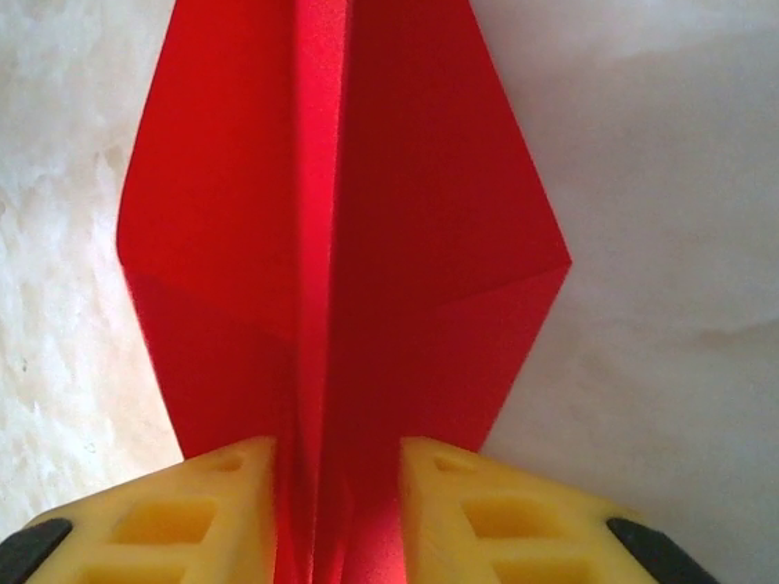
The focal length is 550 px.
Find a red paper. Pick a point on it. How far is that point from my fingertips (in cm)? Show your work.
Where the fingertips would meet: pixel (341, 463), depth ≈ 9.3 cm
Red paper: pixel (344, 256), depth ≈ 9.2 cm
Ahead = object depth − fingertip depth = 9.2 − 9.3 = -0.1 cm
Right of the fingertips ≈ 0.1 cm
Down from the fingertips ≈ -3.6 cm
Distance = √(ahead² + right² + down²) = √((-0.1)² + 0.1² + (-3.6)²) = 3.6 cm
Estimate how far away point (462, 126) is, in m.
0.087
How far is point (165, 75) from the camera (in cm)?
10.2
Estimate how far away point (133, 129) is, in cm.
15.7
